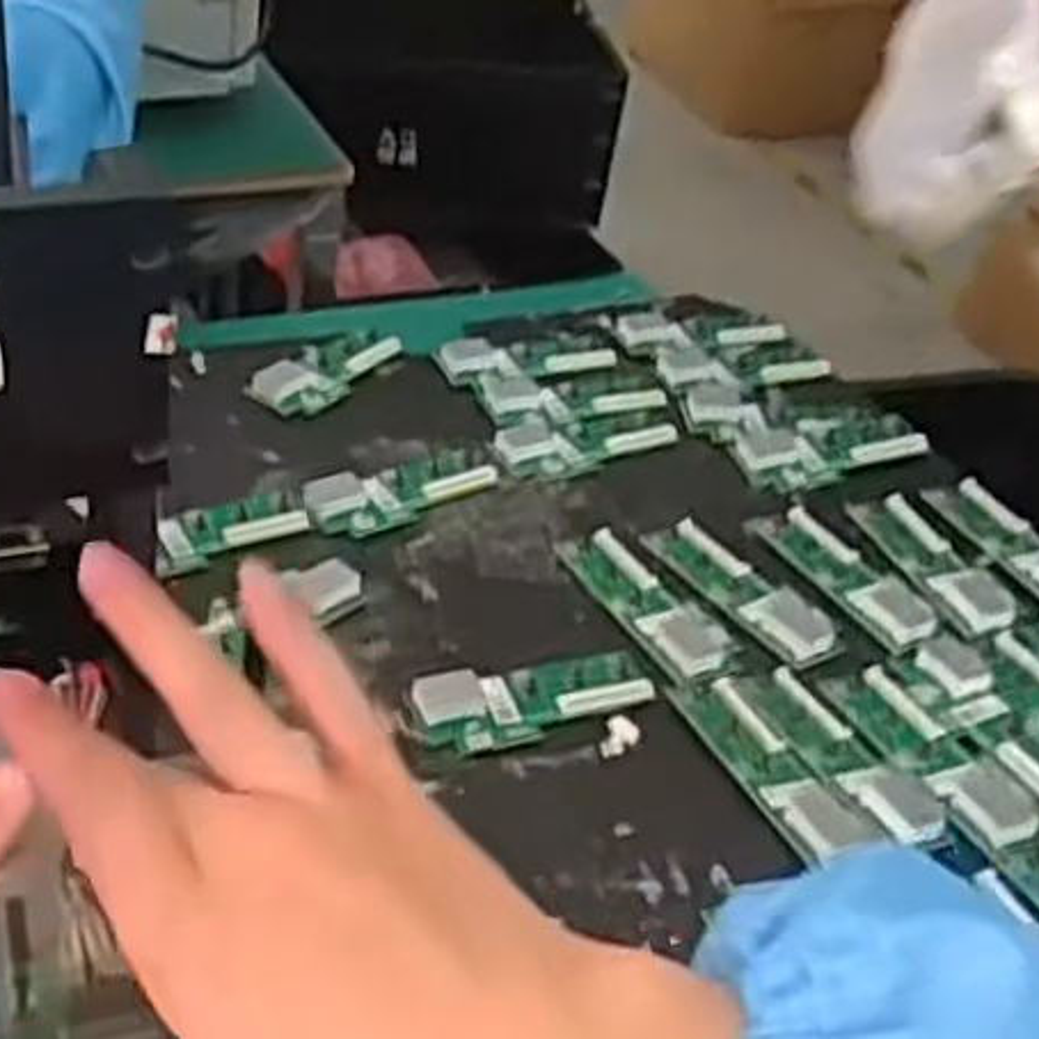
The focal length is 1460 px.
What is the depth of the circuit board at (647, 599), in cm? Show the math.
Endpoints: (587, 536), (718, 676)
Physical size ≈ 8.4 cm
Size in pixels = √((718 − 587)² + (676 − 536)²) = 192 px
Depth = focal length × physical size ÷ size in pixels = 1460 × 8.4 ÷ 192 = 63.9 cm
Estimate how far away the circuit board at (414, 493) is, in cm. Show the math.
Endpoints: (308, 515), (501, 470)
Physical size ≈ 9.4 cm
Size in pixels = √((501 − 308)² + (515 − 470)²) = 198 px
Depth = focal length × physical size ÷ size in pixels = 1460 × 9.4 ÷ 198 = 69.3 cm
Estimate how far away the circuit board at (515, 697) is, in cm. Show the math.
Endpoints: (405, 719), (655, 689)
Physical size ≈ 10.1 cm
Size in pixels = √((655 − 405)² + (719 − 689)²) = 252 px
Depth = focal length × physical size ÷ size in pixels = 1460 × 10.1 ÷ 252 = 58.5 cm
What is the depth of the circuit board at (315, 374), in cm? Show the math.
Endpoints: (262, 405), (394, 336)
Physical size ≈ 8.0 cm
Size in pixels = √((394 − 262)² + (405 − 336)²) = 149 px
Depth = focal length × physical size ÷ size in pixels = 1460 × 8.0 ÷ 149 = 78.4 cm
